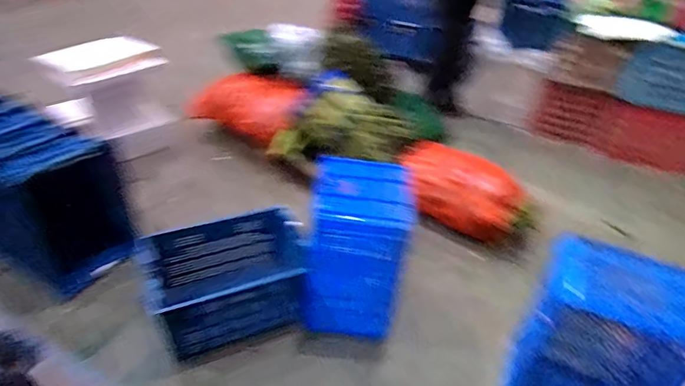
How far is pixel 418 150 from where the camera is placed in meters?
2.294

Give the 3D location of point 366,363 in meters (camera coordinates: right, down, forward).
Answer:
(0.095, 0.675, 1.716)

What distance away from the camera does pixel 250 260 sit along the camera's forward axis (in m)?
2.002

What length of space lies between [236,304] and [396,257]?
24.52 inches

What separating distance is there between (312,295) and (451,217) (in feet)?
2.646

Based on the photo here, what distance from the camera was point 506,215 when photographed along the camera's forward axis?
2065mm

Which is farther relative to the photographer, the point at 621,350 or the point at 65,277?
the point at 65,277

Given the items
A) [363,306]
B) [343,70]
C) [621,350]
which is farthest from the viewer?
[343,70]

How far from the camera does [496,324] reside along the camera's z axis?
2.279 m

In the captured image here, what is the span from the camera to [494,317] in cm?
228.8

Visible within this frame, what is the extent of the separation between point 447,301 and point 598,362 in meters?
0.910

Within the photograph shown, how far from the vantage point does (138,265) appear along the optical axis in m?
1.771

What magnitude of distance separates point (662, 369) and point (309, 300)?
117.7 cm

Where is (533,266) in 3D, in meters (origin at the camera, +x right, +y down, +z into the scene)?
(0.957, 0.367, 2.164)

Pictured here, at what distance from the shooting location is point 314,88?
8.396 feet

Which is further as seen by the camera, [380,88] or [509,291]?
[380,88]

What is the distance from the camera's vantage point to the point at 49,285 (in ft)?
6.249

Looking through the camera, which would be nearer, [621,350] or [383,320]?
[621,350]

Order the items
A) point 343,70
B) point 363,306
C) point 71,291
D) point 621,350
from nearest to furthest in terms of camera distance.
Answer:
point 621,350
point 363,306
point 71,291
point 343,70

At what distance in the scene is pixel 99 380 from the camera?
154.2 centimetres

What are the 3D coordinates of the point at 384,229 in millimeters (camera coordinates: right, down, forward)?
(160, 140, 1641)

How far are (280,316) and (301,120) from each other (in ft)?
4.025

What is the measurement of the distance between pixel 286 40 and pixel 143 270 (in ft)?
5.388
